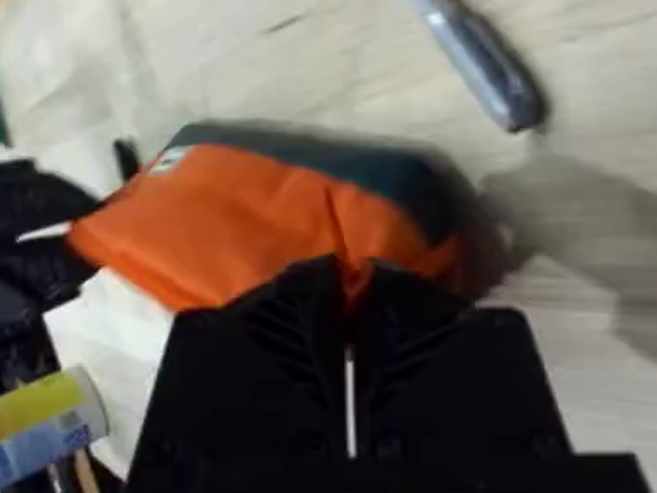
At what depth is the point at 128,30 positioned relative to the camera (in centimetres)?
42.3

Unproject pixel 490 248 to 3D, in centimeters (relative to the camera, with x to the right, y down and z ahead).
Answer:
(6.2, 0.1, 24.2)

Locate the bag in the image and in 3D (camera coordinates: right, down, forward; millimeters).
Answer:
(253,225), at (-29, -8, 243)

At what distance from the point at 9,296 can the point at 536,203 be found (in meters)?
0.280

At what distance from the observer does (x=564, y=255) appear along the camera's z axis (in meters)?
0.217

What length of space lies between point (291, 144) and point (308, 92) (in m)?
0.029

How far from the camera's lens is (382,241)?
0.222 meters

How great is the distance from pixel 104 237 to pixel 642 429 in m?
0.231

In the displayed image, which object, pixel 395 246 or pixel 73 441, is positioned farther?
pixel 73 441

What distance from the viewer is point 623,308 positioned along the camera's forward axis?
0.677 ft

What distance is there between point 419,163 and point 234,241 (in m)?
0.077

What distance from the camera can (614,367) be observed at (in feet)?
0.712

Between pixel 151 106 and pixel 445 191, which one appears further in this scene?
pixel 151 106

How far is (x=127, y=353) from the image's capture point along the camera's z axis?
26.98 inches

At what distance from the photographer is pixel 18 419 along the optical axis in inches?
31.47

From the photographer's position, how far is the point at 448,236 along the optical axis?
237 mm

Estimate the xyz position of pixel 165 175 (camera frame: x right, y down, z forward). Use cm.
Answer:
(-8.0, -3.5, 31.3)
